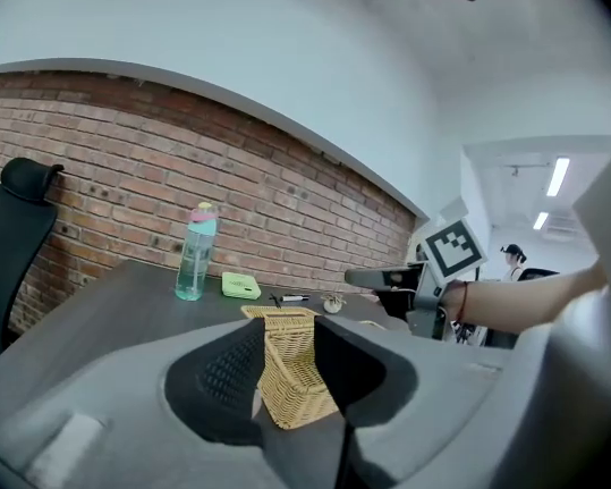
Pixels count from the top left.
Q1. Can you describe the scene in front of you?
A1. A dark table stands by a red brick wall, with a woven basket between your gripper's fingers and a clear teal bottle, a light green object and a few small items further back. A black chair is on the left. On the right, an arm reaches in beside another gripper with a black-and-white square marker, and someone in a dark cap is in the background.

Q2. Is the surface at column 232, row 266 at a shallower depth than the box near column 295, row 382? (Y/N)
A2. N.

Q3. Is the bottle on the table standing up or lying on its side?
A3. Standing upright

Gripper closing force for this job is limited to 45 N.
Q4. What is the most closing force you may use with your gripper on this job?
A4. 45 N

Q5. What depth would a depth sensor at the camera report for the surface at column 213, row 228 in inches?
A5. 17.1

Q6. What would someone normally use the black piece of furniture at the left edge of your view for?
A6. Sitting on

